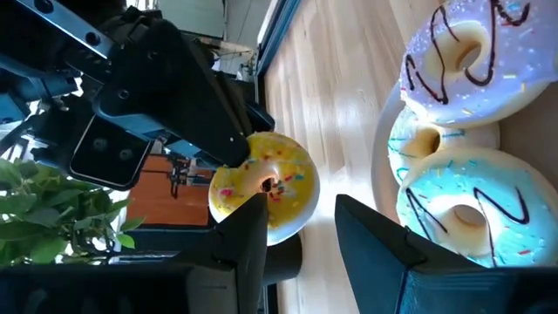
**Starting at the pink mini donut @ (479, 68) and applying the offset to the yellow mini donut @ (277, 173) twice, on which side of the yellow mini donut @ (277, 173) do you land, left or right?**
left

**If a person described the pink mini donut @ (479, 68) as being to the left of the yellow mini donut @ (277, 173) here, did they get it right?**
no

